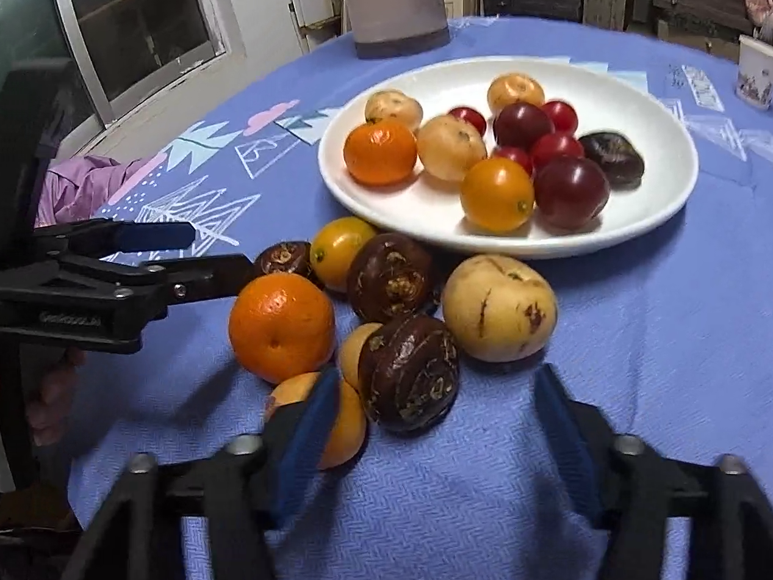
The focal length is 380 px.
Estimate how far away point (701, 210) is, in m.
0.198
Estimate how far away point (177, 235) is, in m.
0.203
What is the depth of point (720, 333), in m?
0.142
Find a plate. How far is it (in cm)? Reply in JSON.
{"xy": [422, 210], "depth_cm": 21.6}
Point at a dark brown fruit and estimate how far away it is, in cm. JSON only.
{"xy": [409, 361], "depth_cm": 12.0}
